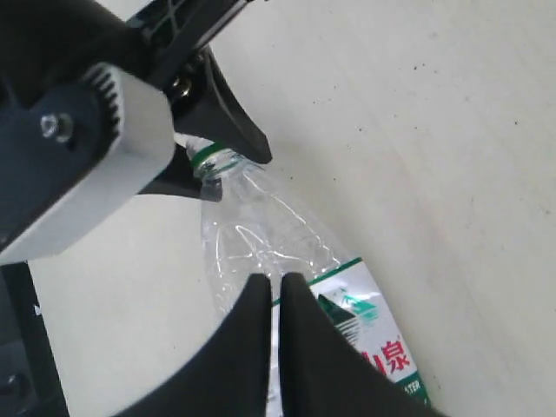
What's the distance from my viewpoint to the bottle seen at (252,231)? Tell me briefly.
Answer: The z-distance from the camera to the bottle seen at (252,231) is 25.4 centimeters.
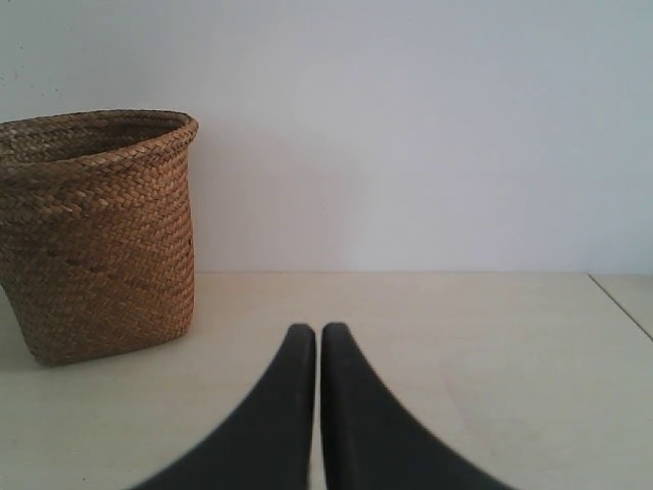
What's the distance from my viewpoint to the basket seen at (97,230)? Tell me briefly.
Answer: The z-distance from the camera to the basket seen at (97,230) is 47.7 centimeters.
